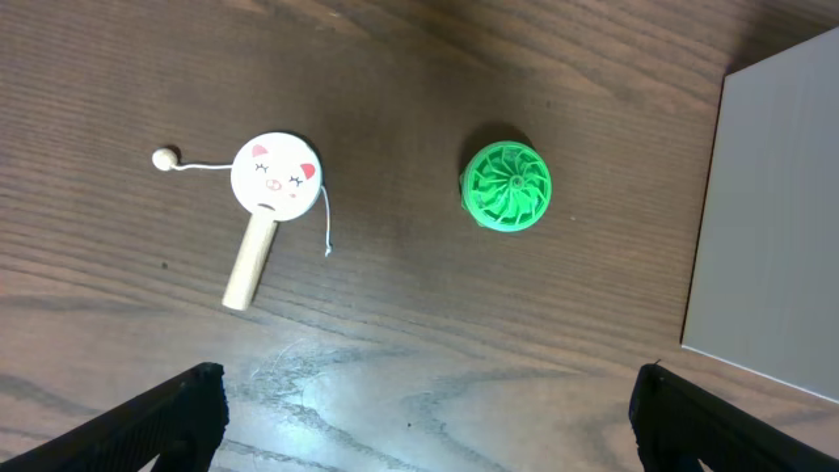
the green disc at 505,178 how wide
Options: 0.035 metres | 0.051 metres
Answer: 0.051 metres
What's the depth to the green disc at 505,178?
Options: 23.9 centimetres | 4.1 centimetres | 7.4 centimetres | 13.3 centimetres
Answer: 23.9 centimetres
